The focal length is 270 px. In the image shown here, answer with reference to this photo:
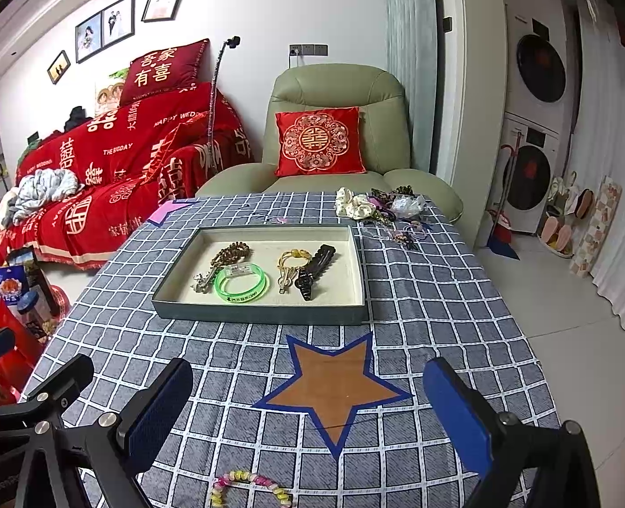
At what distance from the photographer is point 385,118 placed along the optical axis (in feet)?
4.179

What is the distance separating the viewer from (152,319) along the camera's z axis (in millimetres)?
343

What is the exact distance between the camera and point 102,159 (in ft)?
4.955

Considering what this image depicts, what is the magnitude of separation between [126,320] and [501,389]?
525mm

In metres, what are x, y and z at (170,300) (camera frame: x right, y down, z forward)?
(-0.217, 0.067, 0.373)

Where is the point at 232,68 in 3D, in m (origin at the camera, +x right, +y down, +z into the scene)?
(-0.544, -1.324, 1.550)

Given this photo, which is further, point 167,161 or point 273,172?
point 273,172

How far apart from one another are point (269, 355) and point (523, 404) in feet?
1.049

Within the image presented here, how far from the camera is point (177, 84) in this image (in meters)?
1.400

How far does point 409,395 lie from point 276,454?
151 millimetres

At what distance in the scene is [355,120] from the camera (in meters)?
1.229

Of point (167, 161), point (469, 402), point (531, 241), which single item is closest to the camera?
point (469, 402)

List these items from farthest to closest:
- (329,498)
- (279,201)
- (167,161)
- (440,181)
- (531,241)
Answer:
1. (531,241)
2. (167,161)
3. (440,181)
4. (279,201)
5. (329,498)

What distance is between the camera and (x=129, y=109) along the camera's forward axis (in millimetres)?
1425

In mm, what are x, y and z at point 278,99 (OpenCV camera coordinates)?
(-180, -870, 1351)

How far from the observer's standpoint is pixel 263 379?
0.273 meters

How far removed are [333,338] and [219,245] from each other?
0.298 metres

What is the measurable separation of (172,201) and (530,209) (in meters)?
2.206

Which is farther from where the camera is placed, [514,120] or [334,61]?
[334,61]

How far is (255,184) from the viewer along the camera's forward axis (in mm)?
1068

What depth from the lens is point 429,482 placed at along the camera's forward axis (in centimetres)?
16.7

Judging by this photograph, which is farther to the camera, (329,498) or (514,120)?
(514,120)

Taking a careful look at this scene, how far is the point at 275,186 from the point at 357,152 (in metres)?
0.426
